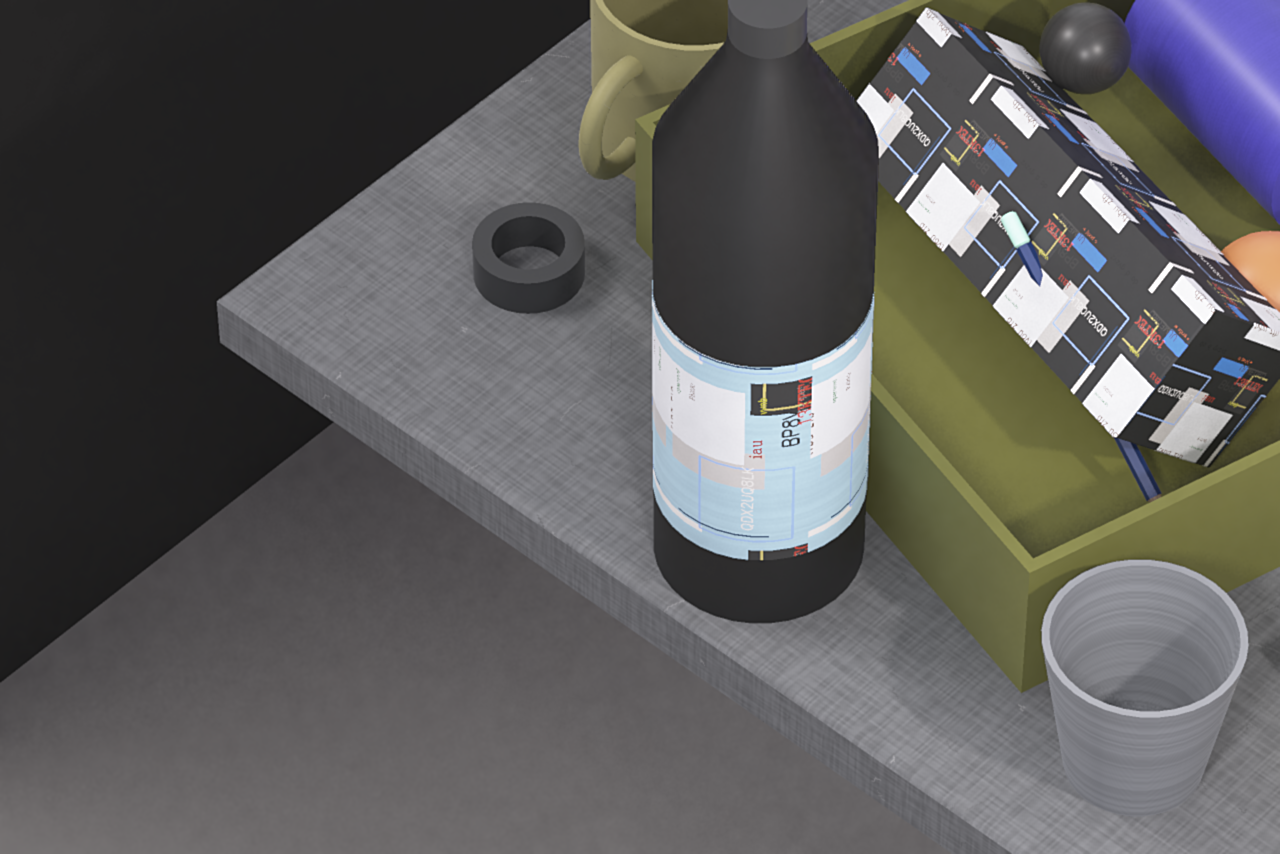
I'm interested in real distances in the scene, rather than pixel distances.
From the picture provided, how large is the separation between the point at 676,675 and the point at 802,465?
84.2 cm

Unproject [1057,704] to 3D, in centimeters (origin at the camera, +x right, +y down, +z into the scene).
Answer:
(16.5, 10.9, 228.7)

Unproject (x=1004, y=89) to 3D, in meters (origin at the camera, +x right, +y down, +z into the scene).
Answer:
(0.154, -0.142, 2.449)

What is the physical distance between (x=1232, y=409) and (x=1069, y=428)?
7.8cm

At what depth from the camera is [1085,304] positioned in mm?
2401

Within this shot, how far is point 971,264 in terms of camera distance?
2.443 meters

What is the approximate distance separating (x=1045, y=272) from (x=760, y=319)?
208 millimetres

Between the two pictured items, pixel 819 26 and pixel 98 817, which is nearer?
pixel 819 26

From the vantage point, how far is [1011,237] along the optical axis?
2422mm

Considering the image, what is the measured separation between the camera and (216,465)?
3203mm

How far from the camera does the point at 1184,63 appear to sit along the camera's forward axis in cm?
252.3

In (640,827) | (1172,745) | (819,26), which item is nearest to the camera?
(1172,745)

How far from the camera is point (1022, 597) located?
232.0 cm

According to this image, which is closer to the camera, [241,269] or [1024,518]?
[1024,518]

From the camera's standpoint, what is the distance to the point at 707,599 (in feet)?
7.819

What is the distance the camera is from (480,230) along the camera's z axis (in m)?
2.511

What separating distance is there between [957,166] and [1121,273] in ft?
0.339
